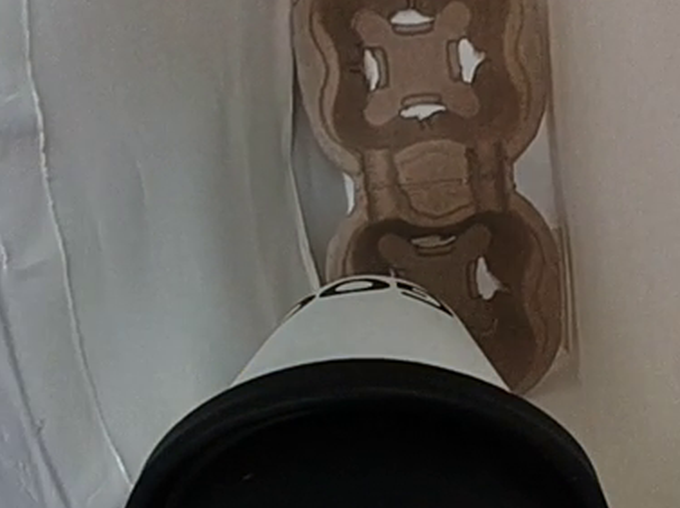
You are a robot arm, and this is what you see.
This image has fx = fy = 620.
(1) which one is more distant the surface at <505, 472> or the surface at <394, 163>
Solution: The surface at <394, 163>
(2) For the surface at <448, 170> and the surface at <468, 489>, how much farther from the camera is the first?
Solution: 182 mm
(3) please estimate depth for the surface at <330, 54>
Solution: 259 mm
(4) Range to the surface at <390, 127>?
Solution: 262 mm
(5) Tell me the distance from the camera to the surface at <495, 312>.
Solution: 269 mm
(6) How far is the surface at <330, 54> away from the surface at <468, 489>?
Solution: 217 mm
